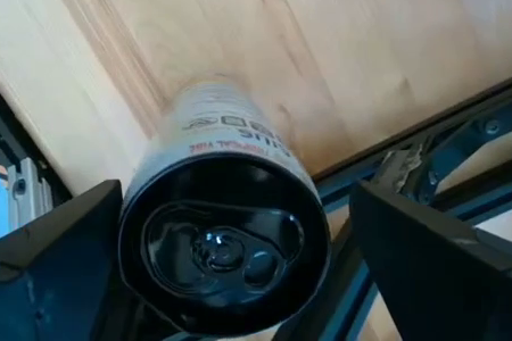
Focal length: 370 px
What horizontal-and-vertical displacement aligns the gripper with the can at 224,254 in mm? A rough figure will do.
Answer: Left 6 mm, then down 4 mm.
